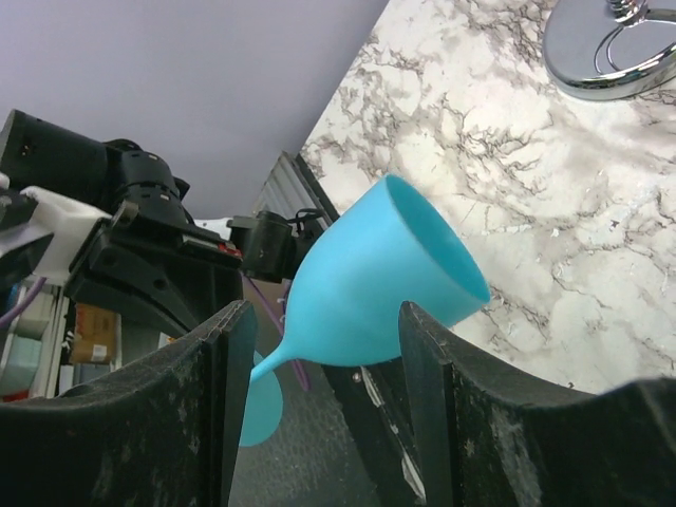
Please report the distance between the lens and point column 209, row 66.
664mm

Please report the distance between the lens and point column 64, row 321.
2283mm

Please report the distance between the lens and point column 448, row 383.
79mm

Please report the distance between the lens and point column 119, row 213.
254mm

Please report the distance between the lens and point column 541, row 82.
411mm

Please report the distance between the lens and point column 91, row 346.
2219mm

